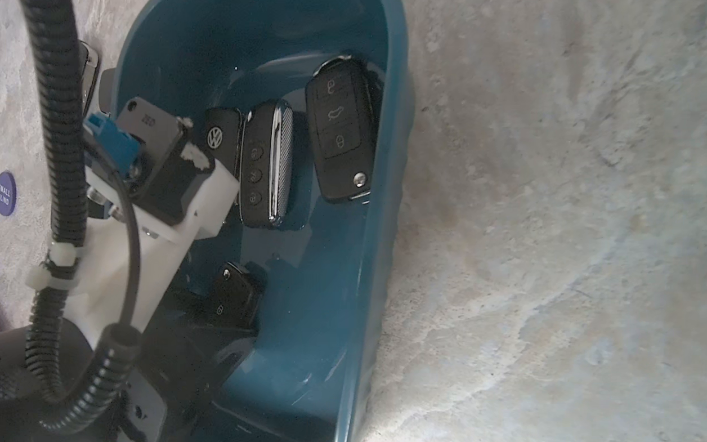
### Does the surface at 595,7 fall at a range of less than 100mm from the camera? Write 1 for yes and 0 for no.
0

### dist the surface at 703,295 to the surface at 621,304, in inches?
0.9in

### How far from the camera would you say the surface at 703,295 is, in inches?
6.6in from the camera.

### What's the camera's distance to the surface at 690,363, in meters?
It's about 0.166m away.

